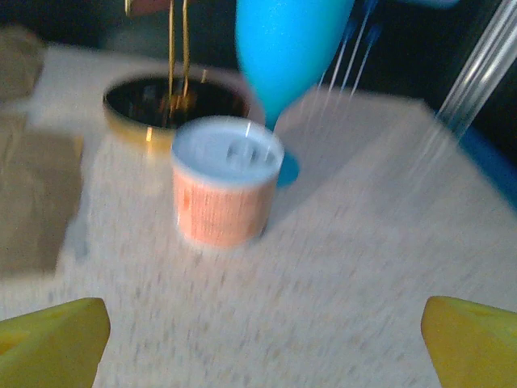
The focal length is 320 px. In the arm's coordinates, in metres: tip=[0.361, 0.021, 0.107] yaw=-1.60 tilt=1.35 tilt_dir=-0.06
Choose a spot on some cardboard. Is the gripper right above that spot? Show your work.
Cardboard: at (40, 163)
Spot straight below the gripper: below the image
Error right in the image ≈ -0.173 m
Error up in the image ≈ 0.169 m
Image right, in the arm's axes = (cos(yaw), sin(yaw)) = (cos(-1.60), sin(-1.60)) = (-0.029, -1.000)
Image up, in the arm's axes = (-sin(yaw), cos(yaw)) = (1.000, -0.029)
Move = error right × image right + error up × image up = -0.173 × (-0.029, -1.000) + 0.169 × (1.000, -0.029) = (0.174, 0.168) m
Goal = tip + move = (0.361, 0.021) + (0.174, 0.168) = (0.535, 0.189) m
Length of the move = √(0.174² + 0.168²) = 0.242 m
Lined up (within 0.02 m)? 0.242 ≥ 0.02, so no
